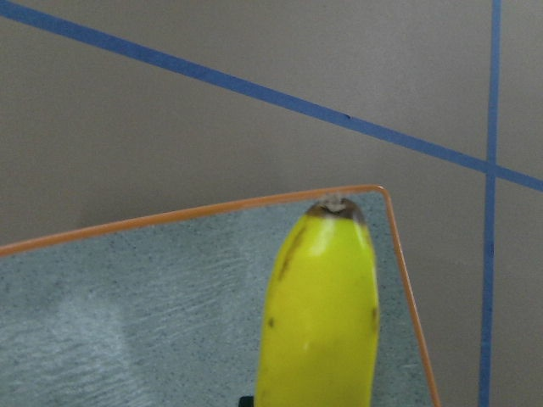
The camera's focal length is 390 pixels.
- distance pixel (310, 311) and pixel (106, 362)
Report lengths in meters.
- Approximately 0.105 meters.
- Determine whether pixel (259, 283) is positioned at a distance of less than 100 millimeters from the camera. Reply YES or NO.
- NO
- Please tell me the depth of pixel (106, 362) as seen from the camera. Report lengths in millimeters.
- About 171 millimeters.
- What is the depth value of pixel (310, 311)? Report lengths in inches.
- Around 4.6 inches.
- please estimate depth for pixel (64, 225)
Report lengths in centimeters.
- 21.3 centimeters or so.
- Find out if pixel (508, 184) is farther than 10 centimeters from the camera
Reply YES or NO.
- YES
